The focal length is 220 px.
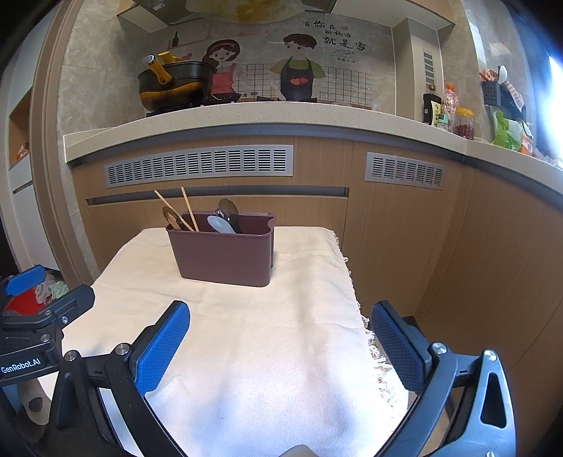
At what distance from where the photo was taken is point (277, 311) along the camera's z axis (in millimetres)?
320

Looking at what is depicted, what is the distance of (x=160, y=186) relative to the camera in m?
0.531

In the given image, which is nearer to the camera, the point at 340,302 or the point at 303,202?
the point at 340,302

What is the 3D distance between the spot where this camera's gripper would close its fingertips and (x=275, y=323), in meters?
0.190

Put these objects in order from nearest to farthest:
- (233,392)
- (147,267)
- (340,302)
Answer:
(233,392), (340,302), (147,267)

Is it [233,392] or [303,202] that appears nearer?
[233,392]

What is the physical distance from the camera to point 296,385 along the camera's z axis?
0.210m

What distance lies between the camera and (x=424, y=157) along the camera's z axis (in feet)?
1.602

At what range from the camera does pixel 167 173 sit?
0.515 m

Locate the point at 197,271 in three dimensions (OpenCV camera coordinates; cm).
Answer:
(-14.9, 5.9, 37.0)

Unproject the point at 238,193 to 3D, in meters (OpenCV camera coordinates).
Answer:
(-0.111, -0.120, 0.554)

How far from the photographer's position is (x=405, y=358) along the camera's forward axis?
69 mm

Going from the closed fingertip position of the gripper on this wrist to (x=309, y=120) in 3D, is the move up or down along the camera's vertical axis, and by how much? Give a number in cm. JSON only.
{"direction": "up", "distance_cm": 30.9}

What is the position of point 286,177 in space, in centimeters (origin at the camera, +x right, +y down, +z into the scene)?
(1.6, -15.4, 52.9)

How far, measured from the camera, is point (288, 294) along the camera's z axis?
353 mm

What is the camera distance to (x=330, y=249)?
1.529 ft

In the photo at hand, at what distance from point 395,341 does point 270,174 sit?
1.631 feet

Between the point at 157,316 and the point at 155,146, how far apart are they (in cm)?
44.2

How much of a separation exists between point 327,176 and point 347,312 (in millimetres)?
349

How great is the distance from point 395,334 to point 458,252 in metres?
0.710

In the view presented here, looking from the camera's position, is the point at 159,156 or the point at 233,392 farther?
the point at 159,156

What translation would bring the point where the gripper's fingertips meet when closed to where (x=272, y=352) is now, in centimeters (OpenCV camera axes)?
(-1.1, 11.1, 12.4)

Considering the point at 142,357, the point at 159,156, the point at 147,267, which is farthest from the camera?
the point at 159,156

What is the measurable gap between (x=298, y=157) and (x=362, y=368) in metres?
0.465

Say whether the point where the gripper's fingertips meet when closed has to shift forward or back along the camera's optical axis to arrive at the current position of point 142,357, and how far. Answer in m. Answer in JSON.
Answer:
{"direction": "back", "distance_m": 0.068}

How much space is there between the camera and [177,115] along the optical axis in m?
0.425

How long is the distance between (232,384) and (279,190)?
18.00 inches
